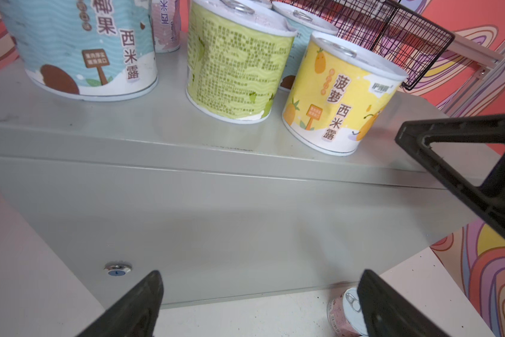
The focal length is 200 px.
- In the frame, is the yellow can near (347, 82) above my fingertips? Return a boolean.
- True.
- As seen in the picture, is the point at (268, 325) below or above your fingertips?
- Below.
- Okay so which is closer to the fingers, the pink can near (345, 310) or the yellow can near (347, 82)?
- The yellow can.
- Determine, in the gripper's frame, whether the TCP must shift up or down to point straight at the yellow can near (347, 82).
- Up.
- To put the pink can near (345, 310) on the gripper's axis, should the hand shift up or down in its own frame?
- Down.
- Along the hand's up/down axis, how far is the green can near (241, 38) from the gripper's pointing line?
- Up by 9.9 cm.
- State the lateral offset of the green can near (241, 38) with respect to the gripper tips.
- Left by 0.9 cm.
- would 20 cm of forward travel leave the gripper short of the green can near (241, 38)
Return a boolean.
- False
